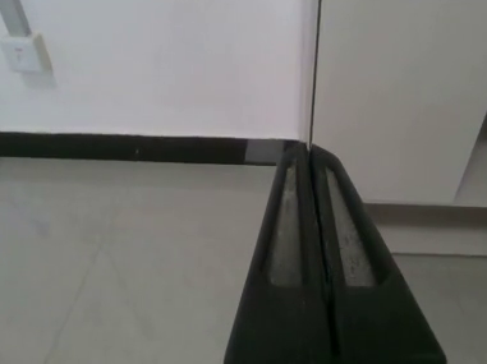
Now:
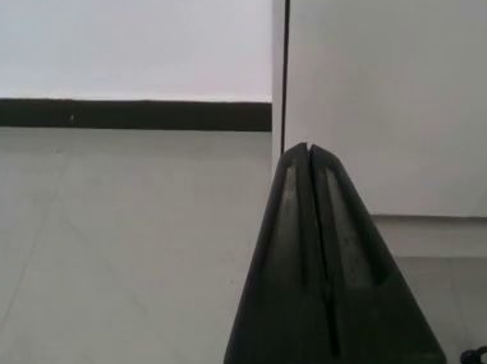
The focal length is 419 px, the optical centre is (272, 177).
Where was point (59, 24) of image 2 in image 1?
[143, 75]
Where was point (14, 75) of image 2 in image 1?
[100, 115]
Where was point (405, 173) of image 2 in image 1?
[400, 160]
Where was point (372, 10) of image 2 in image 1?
[369, 34]
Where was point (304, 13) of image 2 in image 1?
[329, 35]
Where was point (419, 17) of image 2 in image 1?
[398, 38]
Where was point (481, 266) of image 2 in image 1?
[471, 262]
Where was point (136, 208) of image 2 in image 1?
[187, 216]
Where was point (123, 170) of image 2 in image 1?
[177, 189]
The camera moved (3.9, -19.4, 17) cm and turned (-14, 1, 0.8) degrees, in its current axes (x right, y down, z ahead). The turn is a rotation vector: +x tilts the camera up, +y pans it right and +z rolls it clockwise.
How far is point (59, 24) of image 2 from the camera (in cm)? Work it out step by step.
Same point in image 1: (143, 75)
Lens distortion: small
Corrected for the turn = (143, 75) rotated by (14, -1, -0.8) degrees = (120, -42)
Parallax in y = -42 − 24 = -66 px
Pixels from centre = -42 − 177 = -219 px
Depth = (focal length × move down − pixels from centre × move ahead) / parallax = (419 × (-19.4) − (-219) × 17) / (-66) = (-8128.6 − (-3723)) / (-66) = -4405.6 / (-66) = 66.8 cm
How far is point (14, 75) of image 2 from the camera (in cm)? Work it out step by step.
Same point in image 1: (100, 115)
Lens distortion: small
Corrected for the turn = (100, 115) rotated by (14, -1, -0.8) degrees = (77, 6)
Parallax in y = 6 − 75 = -69 px
Pixels from centre = 6 − 177 = -171 px
Depth = (focal length × move down − pixels from centre × move ahead) / parallax = (419 × (-19.4) − (-171) × 17) / (-69) = (-8128.6 − (-2907)) / (-69) = -5221.6 / (-69) = 75.7 cm
